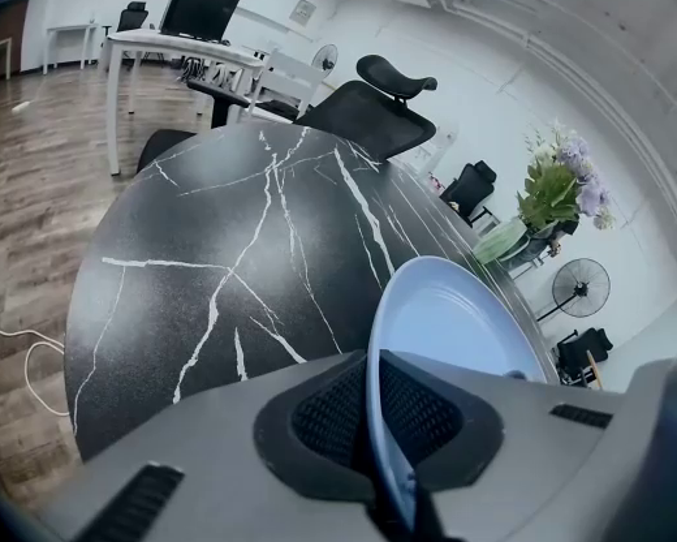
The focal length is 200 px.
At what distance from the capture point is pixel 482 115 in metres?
1.706

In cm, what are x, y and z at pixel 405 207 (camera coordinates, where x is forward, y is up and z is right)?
(32.0, 11.2, 11.7)

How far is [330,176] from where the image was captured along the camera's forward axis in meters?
0.246

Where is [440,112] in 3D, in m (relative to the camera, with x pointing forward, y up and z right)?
(2.041, 2.269, 1.406)

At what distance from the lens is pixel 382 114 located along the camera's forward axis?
0.590 m

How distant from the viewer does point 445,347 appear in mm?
148

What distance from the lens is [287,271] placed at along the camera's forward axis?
0.424 ft

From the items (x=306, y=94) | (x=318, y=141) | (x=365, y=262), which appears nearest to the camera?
(x=365, y=262)

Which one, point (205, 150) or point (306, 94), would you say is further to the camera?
point (306, 94)

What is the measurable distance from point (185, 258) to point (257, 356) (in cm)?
6.7

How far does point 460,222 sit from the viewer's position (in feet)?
1.696

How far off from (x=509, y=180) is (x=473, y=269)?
2.659 metres

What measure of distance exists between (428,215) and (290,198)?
30.8 centimetres

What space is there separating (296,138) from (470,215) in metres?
2.644

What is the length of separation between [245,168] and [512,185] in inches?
116.60

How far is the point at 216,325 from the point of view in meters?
0.091

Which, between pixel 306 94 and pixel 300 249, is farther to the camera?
pixel 306 94

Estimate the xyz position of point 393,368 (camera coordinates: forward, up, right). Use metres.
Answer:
(0.093, -0.050, 0.027)

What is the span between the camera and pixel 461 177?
2047mm

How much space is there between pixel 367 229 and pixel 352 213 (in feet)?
0.089

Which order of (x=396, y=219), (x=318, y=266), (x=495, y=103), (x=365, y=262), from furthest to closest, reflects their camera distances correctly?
(x=495, y=103)
(x=396, y=219)
(x=365, y=262)
(x=318, y=266)

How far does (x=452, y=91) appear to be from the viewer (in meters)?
1.823

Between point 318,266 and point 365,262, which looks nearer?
point 318,266
